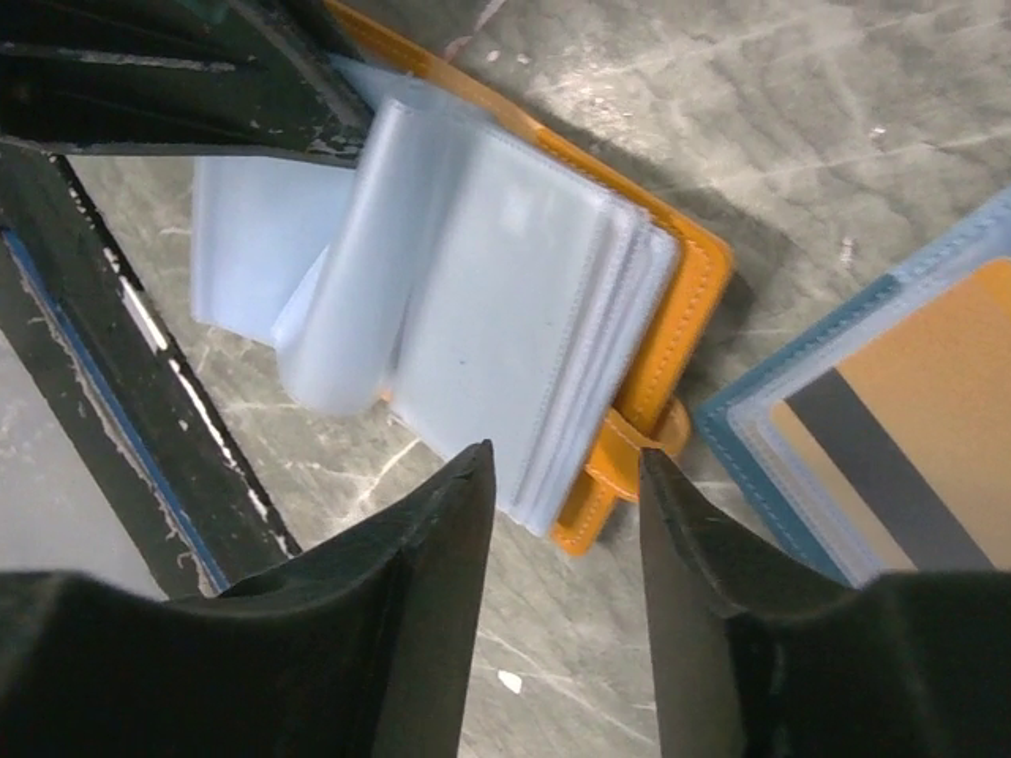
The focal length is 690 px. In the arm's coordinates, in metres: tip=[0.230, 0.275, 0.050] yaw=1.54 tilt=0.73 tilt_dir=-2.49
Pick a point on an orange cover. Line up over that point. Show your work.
Orange cover: at (648, 419)
Where the gripper would land: (612, 425)
Gap right in the picture ≈ 0.007 m
Gap up in the picture ≈ 0.001 m
Picture right, in the arm's axes = (cos(yaw), sin(yaw)) = (cos(1.54), sin(1.54)) = (0.031, 1.000)
Picture up, in the arm's axes = (-sin(yaw), cos(yaw)) = (-1.000, 0.031)
Move = gap right × picture right + gap up × picture up = 0.007 × (0.031, 1.000) + 0.001 × (-1.000, 0.031) = (-0.001, 0.007) m
Goal = tip + move = (0.230, 0.275) + (-0.001, 0.007) = (0.229, 0.282) m
Distance to move = √((-0.001)² + 0.007²) = 0.007 m
Lined up already (within 0.02 m)? 0.007 < 0.02, so yes
